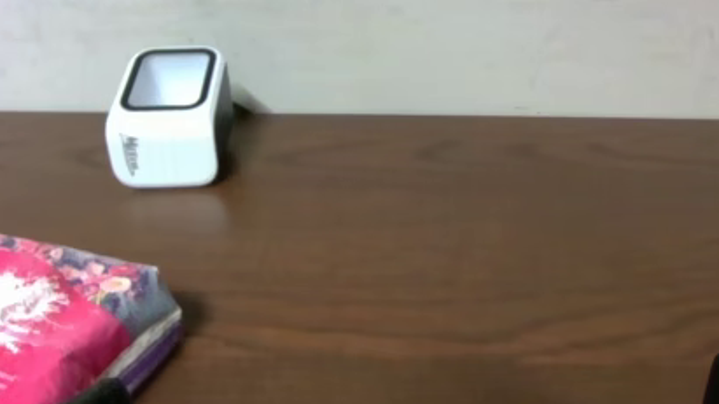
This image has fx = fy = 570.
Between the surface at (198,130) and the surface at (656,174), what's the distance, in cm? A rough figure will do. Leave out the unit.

39

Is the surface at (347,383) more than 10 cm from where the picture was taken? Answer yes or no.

Yes

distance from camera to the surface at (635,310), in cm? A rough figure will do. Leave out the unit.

34

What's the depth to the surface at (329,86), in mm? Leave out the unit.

598

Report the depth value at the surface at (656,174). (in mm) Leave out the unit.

480

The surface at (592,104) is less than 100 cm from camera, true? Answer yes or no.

Yes

